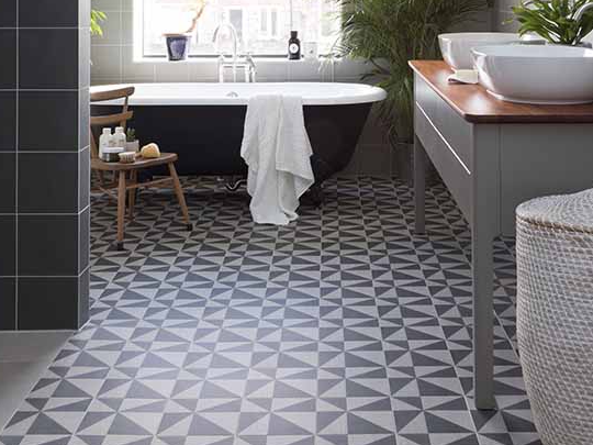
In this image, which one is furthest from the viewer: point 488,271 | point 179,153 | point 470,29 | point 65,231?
point 470,29

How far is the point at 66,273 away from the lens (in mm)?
3739

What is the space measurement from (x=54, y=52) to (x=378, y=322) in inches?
63.3

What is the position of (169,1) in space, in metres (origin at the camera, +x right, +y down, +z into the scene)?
(-0.98, -1.70, 7.62)

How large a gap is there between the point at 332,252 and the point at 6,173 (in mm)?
1890

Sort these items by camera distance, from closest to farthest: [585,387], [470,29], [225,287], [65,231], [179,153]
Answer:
[585,387] < [65,231] < [225,287] < [179,153] < [470,29]

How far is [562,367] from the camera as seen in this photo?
241 centimetres

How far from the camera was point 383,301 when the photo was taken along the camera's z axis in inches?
165

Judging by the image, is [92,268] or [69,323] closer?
[69,323]

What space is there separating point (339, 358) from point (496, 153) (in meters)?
1.01

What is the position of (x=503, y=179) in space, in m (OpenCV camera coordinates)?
(0.61, -0.13, 2.90)

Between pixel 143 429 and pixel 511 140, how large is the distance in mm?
1370

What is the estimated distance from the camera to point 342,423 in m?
2.93

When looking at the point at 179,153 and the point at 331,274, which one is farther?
the point at 179,153

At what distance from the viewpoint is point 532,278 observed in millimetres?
2508

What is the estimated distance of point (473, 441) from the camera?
2.82 metres

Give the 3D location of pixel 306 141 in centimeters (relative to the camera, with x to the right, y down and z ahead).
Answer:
(6, -48, 581)

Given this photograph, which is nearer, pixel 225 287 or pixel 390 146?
pixel 225 287

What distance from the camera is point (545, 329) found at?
2453 mm

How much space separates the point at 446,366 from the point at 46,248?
154cm

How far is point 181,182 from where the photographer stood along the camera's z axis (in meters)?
6.92

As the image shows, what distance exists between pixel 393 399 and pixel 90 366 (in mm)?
1068

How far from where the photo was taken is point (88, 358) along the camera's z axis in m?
3.51
